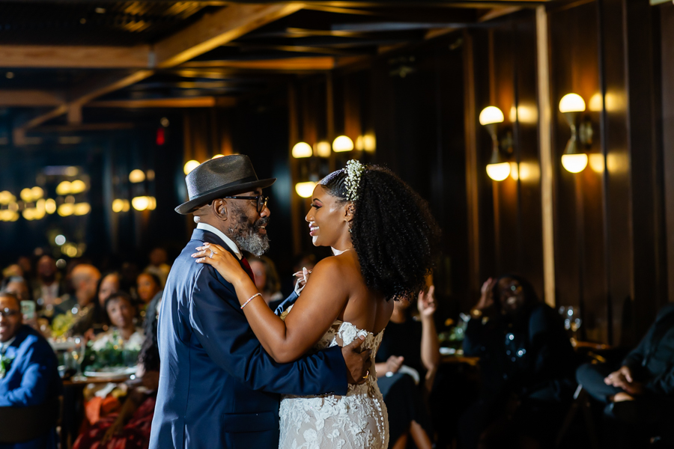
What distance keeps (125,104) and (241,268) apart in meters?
11.4

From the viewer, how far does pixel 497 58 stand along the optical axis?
680 centimetres

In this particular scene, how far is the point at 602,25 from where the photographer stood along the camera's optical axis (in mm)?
5531

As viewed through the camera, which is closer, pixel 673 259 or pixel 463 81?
pixel 673 259

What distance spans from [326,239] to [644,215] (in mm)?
3763

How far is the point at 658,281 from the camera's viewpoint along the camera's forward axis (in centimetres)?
533

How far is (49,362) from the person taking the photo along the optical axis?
3.96 meters

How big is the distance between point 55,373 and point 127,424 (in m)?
0.55

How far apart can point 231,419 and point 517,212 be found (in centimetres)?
483

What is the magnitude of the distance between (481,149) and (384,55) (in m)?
2.17

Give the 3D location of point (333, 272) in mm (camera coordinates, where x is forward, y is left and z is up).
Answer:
(2314, 11, -158)

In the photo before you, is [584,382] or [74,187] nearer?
[584,382]

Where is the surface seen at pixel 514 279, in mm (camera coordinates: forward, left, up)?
(5145, -1291, -401)

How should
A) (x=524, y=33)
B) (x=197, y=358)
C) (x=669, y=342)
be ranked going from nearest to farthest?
1. (x=197, y=358)
2. (x=669, y=342)
3. (x=524, y=33)

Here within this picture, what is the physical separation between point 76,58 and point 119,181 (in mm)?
5717

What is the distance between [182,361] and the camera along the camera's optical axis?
235 cm

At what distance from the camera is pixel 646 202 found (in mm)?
5371

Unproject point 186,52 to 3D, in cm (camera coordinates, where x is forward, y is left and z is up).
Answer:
(788, 169, 193)

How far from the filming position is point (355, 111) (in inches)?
367

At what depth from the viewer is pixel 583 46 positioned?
5.74 m

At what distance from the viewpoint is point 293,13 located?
698 cm

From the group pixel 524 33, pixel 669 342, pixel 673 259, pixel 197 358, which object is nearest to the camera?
pixel 197 358

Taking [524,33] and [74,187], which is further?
[74,187]
